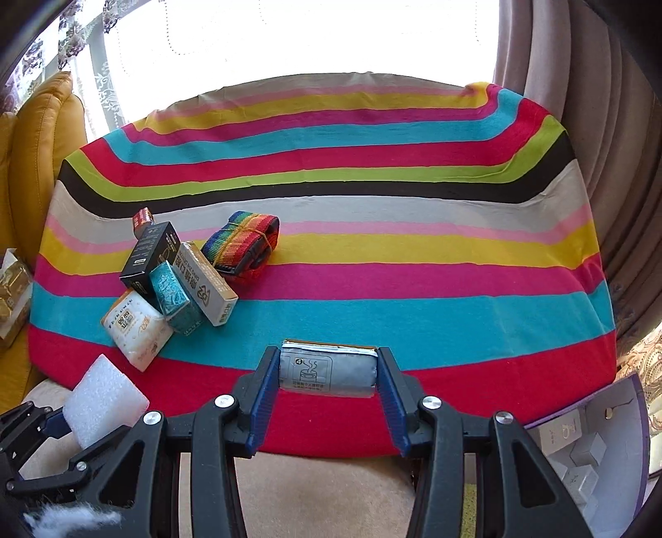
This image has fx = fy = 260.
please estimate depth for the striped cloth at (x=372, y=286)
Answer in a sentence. Along the camera's viewing axis, the striped cloth at (x=372, y=286) is 222 mm out.
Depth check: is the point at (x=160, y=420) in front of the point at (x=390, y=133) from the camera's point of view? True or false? True
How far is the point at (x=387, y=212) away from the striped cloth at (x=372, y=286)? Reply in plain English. Straight-line distance, the point at (x=387, y=212) to the striped cloth at (x=372, y=286): 120 mm.
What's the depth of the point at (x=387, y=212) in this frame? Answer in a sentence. From the viewpoint of this photo, the point at (x=387, y=212) is 294 mm away.
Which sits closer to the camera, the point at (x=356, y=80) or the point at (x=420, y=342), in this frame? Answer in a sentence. Looking at the point at (x=356, y=80) and the point at (x=420, y=342), what sits nearer the lens is the point at (x=420, y=342).
